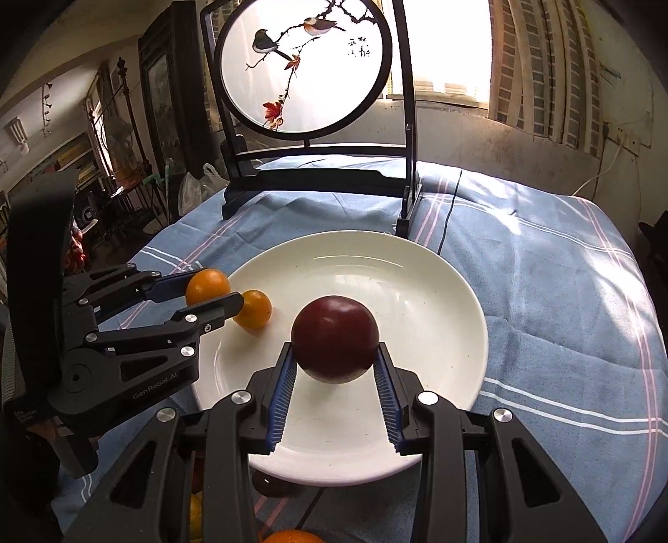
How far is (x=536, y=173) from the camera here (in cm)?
69.3

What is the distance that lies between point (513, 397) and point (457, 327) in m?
0.082

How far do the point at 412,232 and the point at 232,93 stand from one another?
0.385m

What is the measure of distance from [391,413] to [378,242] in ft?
0.740

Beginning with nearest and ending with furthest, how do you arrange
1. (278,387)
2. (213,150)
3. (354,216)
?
(278,387), (354,216), (213,150)

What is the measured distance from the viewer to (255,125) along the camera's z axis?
14.29 inches

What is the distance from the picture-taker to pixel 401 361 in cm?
19.8

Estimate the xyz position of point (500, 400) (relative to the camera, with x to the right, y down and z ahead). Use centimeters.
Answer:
(13.3, 9.4, 16.1)

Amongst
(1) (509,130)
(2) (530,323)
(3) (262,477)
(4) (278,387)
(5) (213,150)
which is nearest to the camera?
(4) (278,387)

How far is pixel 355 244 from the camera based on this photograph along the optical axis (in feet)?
0.949

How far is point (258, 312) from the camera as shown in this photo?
0.746ft

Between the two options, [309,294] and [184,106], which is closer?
[309,294]

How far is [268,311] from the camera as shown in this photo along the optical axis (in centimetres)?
23.5

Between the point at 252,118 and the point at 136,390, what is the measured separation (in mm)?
439

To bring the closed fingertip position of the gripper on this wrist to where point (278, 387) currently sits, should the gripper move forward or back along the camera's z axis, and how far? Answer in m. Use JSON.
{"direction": "back", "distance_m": 0.045}

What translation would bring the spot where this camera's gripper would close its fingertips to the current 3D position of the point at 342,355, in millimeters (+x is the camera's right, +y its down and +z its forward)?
(2, -8, -29)

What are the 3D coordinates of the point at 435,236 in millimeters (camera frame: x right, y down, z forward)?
(137, -66, 330)

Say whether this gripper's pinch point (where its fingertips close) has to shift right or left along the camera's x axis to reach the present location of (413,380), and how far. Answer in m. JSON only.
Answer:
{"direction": "right", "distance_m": 0.028}

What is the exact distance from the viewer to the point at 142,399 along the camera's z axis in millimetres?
77

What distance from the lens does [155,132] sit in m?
1.234

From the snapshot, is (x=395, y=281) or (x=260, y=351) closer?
(x=260, y=351)

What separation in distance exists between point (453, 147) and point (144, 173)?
2.268 metres

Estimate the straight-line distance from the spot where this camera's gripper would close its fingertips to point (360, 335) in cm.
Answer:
3.3

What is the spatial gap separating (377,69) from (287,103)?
0.499 feet

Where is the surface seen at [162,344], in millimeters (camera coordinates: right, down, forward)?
(-88, 30, 106)

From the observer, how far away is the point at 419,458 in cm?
12.0

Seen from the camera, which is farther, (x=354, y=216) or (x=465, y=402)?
(x=354, y=216)
